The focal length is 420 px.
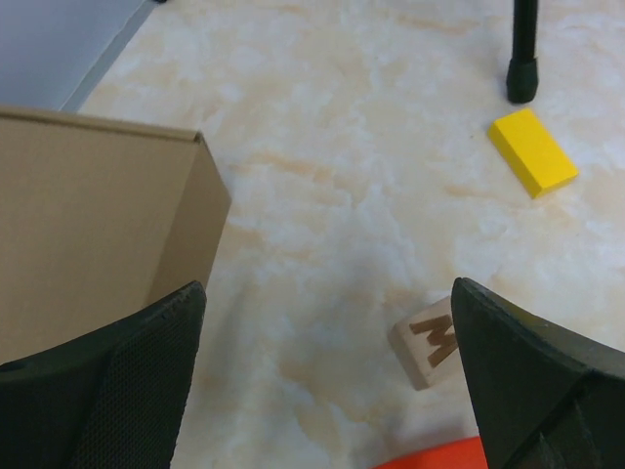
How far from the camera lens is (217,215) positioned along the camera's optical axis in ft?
0.732

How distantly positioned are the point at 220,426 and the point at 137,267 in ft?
0.283

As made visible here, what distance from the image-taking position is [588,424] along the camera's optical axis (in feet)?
0.224

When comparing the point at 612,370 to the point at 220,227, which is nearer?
the point at 612,370

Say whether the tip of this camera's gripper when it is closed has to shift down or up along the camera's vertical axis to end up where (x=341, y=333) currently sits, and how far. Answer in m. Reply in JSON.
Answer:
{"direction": "down", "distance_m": 0.030}

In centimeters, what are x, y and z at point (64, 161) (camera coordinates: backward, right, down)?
(-18.7, -10.7, -3.2)

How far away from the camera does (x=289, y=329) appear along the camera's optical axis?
0.213m

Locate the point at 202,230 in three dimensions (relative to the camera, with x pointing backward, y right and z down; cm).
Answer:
(-20.8, -5.3, -0.2)

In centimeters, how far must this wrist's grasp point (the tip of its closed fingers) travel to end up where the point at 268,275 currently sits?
8.2

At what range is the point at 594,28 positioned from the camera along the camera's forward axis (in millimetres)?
283

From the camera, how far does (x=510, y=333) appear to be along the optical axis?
0.098 meters

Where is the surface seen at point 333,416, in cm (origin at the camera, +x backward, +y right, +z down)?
(-19.5, 1.0, 8.5)

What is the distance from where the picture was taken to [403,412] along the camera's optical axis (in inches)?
7.63

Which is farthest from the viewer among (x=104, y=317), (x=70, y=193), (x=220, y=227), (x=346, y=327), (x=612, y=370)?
(x=220, y=227)

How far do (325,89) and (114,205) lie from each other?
156 millimetres

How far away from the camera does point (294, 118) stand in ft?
0.872

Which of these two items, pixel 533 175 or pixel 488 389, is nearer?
pixel 488 389

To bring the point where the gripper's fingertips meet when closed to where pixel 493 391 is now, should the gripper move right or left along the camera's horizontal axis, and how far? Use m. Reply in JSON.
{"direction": "right", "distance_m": 0.041}

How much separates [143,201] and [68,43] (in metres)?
0.198

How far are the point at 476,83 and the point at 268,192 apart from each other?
0.502ft

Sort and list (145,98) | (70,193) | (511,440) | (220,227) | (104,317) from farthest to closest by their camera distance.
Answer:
(145,98), (220,227), (70,193), (104,317), (511,440)

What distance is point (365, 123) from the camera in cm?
26.1

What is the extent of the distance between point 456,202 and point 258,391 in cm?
14.6

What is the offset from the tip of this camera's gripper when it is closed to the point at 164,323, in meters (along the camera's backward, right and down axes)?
(0.036, -0.045, 0.004)

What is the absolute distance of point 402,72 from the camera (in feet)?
0.905

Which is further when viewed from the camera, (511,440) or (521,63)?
(521,63)

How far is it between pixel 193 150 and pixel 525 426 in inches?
6.20
